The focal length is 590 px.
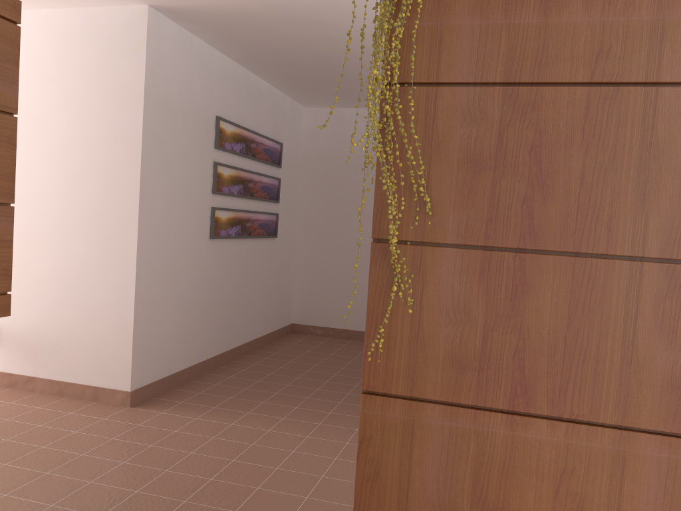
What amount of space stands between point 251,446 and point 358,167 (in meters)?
3.79

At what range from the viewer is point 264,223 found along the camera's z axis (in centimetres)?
561

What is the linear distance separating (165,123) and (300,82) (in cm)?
181

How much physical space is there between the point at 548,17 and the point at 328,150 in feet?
16.8

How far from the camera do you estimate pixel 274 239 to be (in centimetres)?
591

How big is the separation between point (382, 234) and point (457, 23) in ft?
1.81

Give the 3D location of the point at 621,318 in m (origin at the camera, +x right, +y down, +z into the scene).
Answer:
(0.66, 0.15, 1.38)

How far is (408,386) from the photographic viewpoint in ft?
4.98

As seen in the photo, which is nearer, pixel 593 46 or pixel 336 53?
pixel 593 46

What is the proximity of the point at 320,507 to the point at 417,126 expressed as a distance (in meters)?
1.81

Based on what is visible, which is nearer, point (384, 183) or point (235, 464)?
point (384, 183)

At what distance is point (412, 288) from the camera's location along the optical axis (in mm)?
1507

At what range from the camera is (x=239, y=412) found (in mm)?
3756

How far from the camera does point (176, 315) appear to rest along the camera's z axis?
420 centimetres

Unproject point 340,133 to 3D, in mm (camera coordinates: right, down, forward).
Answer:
(4, -1324, 6399)

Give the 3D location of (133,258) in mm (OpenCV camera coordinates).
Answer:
(-1296, 19, 3689)

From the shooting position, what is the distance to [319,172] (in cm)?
648

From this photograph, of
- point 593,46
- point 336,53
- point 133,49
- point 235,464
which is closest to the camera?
point 593,46

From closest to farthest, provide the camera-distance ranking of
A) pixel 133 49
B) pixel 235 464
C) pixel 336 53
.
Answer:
pixel 235 464
pixel 133 49
pixel 336 53

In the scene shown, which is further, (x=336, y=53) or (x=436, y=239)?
(x=336, y=53)

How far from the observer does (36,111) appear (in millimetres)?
3842

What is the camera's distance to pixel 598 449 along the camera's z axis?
1405 millimetres

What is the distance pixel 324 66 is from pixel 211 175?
49.8 inches
